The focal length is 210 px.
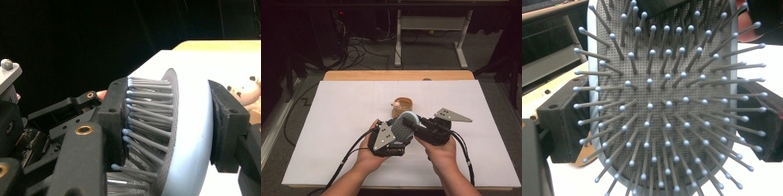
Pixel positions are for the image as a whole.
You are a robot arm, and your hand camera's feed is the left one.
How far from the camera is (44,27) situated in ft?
3.489

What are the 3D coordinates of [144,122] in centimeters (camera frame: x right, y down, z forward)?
(0.6, 1.1, 9.4)

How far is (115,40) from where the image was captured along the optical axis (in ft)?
4.317

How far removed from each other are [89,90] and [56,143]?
44.60 inches

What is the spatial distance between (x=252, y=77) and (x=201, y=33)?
1411mm

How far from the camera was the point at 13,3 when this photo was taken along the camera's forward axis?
97.8 cm

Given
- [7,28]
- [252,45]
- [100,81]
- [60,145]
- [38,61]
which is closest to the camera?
[60,145]

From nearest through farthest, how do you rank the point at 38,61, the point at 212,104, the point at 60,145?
the point at 212,104
the point at 60,145
the point at 38,61

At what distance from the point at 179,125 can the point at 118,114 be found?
22 mm

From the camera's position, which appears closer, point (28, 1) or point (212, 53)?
point (212, 53)

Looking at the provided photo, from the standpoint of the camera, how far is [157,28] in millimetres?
1492

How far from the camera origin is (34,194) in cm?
6.4

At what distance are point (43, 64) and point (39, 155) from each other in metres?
1.046

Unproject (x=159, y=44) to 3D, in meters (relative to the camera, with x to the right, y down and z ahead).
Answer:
(0.219, -0.390, 1.544)

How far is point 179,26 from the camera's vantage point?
1480mm

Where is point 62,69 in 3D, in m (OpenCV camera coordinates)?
(-0.357, -0.153, 1.161)

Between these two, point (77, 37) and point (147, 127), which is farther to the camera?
point (77, 37)

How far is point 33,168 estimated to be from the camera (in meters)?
0.068

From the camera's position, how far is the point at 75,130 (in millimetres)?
74

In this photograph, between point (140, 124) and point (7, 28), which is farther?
point (7, 28)

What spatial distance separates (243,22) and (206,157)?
1.609 metres

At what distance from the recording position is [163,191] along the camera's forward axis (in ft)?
0.247

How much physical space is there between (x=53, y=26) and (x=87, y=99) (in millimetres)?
1036
